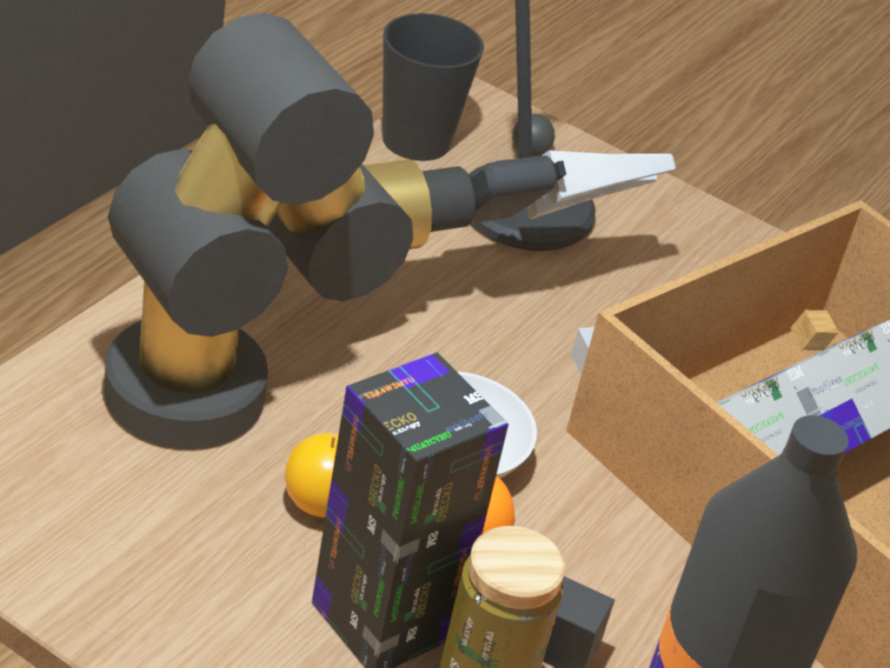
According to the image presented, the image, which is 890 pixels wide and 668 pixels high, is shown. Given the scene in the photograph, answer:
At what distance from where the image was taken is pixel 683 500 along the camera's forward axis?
1.299 m

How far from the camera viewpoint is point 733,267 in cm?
138.4

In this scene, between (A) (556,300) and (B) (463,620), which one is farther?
(A) (556,300)

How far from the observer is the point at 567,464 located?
1355mm

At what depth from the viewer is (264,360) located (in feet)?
4.400

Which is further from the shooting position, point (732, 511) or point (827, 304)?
point (827, 304)

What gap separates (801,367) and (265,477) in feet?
1.326

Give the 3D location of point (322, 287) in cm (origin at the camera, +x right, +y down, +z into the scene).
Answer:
(-9.2, -3.5, 134.7)

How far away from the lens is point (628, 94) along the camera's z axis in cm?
335.3

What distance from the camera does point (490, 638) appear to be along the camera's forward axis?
110.5cm

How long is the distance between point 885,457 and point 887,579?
0.264 metres

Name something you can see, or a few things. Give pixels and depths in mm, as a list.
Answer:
- bottle (767, 563): 959 mm
- jar (505, 601): 1085 mm

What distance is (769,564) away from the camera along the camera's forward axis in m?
0.959

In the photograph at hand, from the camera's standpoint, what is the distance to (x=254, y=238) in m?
1.210

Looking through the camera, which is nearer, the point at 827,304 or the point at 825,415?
the point at 825,415

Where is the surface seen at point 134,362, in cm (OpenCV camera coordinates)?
(-22.8, 2.1, 131.5)

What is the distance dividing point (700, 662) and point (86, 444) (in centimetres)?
50.1

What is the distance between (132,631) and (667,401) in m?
0.406
